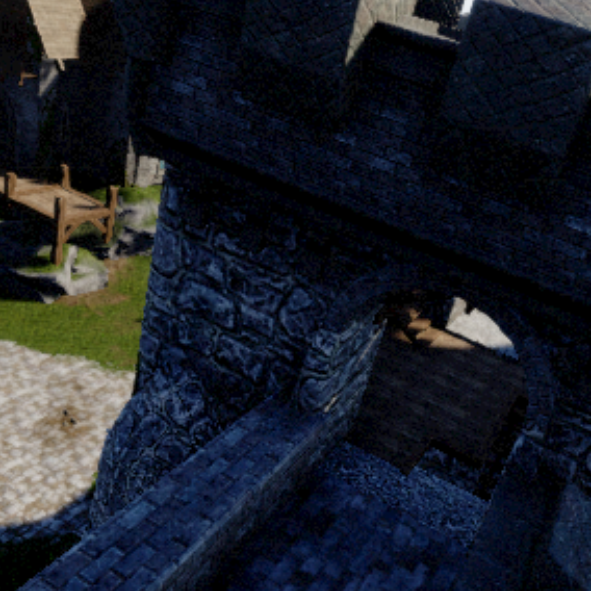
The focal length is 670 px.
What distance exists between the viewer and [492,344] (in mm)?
17011

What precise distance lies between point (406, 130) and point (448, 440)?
7.14 metres

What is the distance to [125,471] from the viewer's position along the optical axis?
1134 centimetres

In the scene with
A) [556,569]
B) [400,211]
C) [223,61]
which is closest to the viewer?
[556,569]

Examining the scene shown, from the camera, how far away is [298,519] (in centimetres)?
948

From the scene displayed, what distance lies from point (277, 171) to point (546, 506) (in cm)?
547

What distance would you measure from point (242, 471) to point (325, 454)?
3.11 metres

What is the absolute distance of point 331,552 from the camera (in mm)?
9045

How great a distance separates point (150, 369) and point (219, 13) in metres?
5.87

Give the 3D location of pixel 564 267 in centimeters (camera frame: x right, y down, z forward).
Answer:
(306, -32, 718)

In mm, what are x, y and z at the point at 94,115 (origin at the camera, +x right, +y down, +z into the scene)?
(-9919, -9139, 35447)

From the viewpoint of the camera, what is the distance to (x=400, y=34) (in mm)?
7428

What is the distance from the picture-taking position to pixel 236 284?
10172mm

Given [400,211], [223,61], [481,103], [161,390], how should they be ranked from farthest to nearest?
[161,390] → [223,61] → [400,211] → [481,103]

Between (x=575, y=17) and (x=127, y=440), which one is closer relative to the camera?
(x=575, y=17)

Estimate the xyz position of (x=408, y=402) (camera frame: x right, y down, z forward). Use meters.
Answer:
(2.42, 2.23, 13.64)

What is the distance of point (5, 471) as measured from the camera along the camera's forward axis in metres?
22.4

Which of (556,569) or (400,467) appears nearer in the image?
(556,569)

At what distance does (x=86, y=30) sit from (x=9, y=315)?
47.2 ft

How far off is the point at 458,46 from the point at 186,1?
11.7 ft

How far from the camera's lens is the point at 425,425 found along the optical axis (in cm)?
1301

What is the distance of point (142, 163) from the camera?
36.0 m

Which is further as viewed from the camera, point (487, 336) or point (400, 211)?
point (487, 336)
